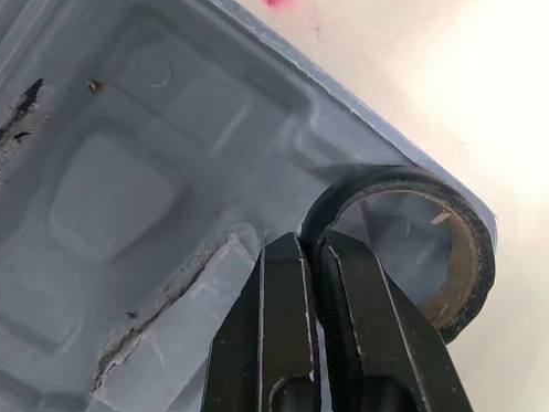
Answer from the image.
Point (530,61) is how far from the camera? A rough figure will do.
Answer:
It's about 5 in away.
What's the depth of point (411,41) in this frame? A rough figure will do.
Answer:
Estimated at 5 in.
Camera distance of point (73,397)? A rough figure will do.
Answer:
About 5 in.
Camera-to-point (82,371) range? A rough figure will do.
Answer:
I'd say 5 in.
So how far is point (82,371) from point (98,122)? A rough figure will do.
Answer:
About 3 in, straight-line.
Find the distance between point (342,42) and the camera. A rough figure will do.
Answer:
Around 5 in.
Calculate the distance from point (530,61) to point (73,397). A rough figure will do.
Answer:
Close to 6 in.
